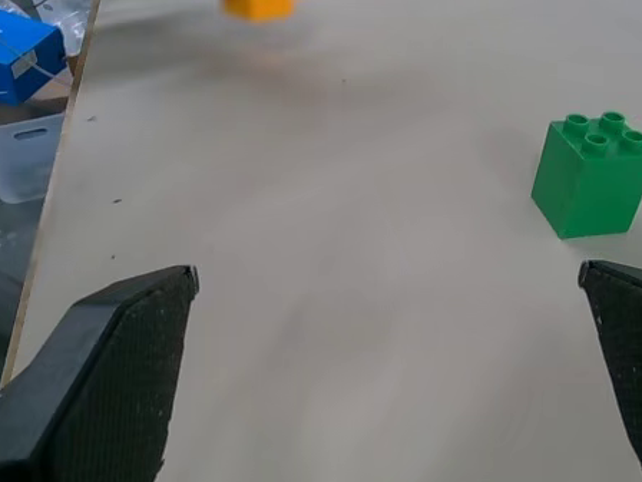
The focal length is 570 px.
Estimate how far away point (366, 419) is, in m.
0.17
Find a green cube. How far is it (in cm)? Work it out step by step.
Position in the image: (598, 162)
Edge pixels: (577, 236), (611, 112)
Span in pixels = √((611 − 577)² + (236 − 112)²) = 129 px
Real span ≈ 5.1 cm
Distance = focal length × real span ÷ span in pixels = 570 × 5.1 ÷ 129 = 22.5 cm
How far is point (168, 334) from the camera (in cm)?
8.8
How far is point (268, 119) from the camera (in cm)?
30.6
